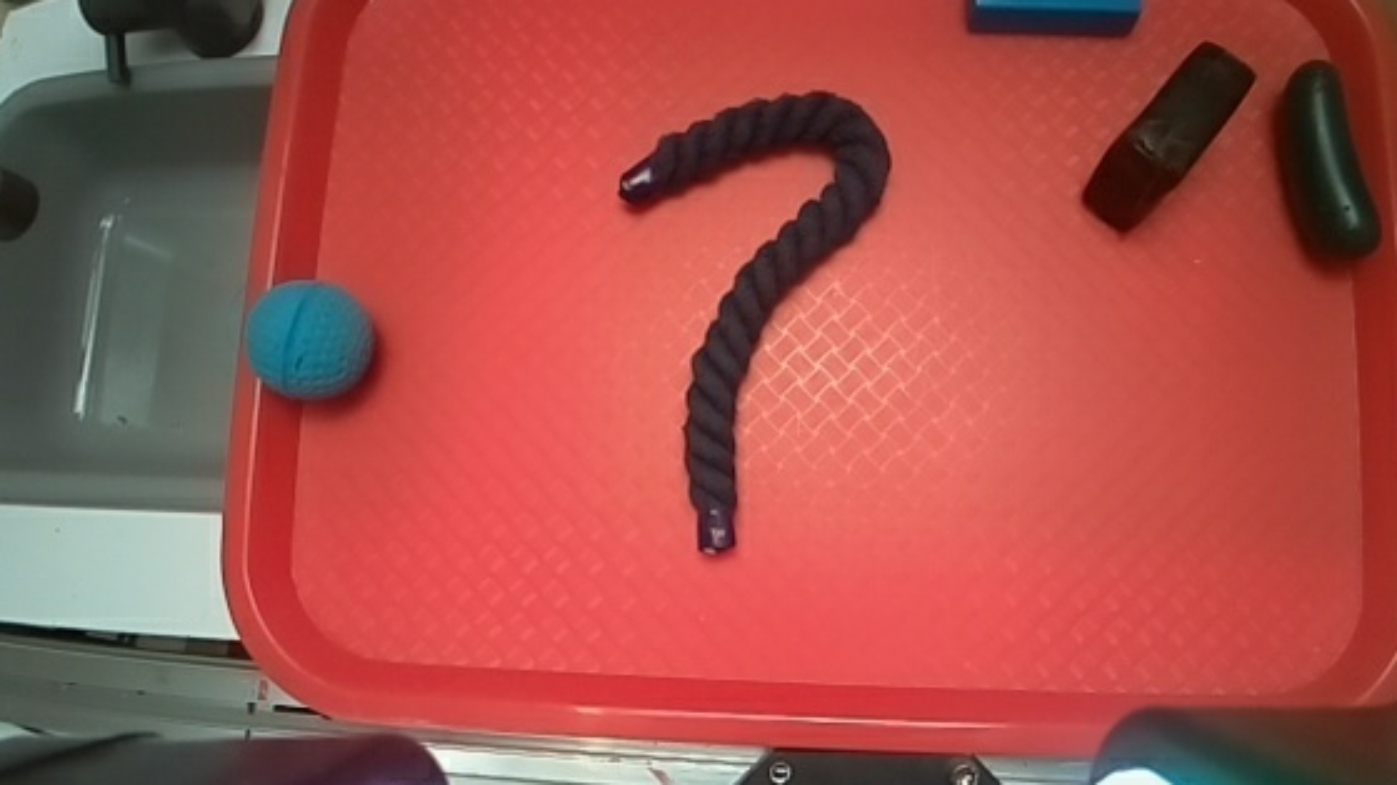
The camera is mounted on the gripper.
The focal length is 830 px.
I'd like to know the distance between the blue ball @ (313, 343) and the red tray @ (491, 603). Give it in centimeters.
approximately 10.5 centimeters
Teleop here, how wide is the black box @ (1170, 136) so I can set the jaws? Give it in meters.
approximately 0.023 meters
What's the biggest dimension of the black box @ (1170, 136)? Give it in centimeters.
approximately 6.3 centimeters
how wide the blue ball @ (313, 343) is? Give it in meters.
approximately 0.040 meters
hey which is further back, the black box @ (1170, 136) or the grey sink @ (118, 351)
the grey sink
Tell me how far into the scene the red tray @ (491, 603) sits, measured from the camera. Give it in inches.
approximately 11.3 inches
